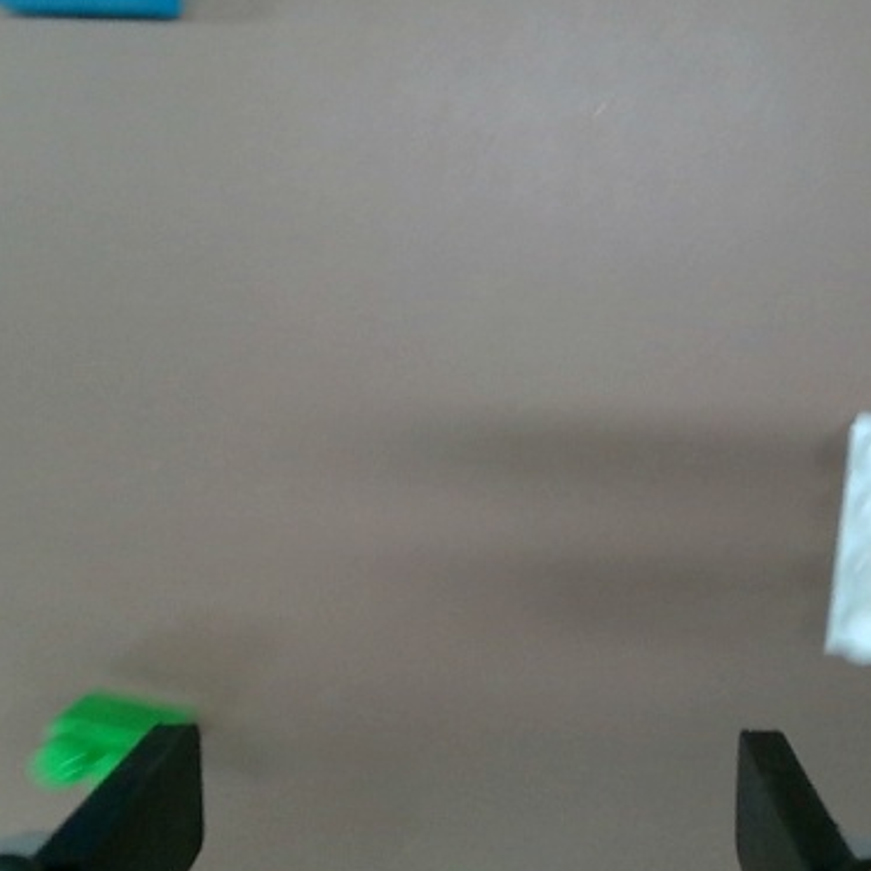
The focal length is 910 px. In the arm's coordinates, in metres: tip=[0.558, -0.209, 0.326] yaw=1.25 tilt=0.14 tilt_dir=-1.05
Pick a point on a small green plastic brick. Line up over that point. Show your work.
Small green plastic brick: at (104, 738)
Going straight down, the gripper lands at: (571, 399)
Gap right in the image: about -0.259 m
Gap up in the image: about -0.183 m
Image right, in the arm's axes = (cos(yaw), sin(yaw)) = (cos(1.25), sin(1.25)) = (0.315, 0.949)
Image up, in the arm's axes = (-sin(yaw), cos(yaw)) = (-0.949, 0.315)
Move = gap right * image right + gap up * image up = -0.259 * (0.315, 0.949) + (-0.183) * (-0.949, 0.315) = (0.092, -0.303) m
Goal = tip + move = (0.558, -0.209) + (0.092, -0.303) = (0.650, -0.512) m
Distance to move = sqrt(0.092^2 + (-0.303)^2) = 0.317 m
Already lined up (within 0.02 m)? 0.317 >= 0.02, so no
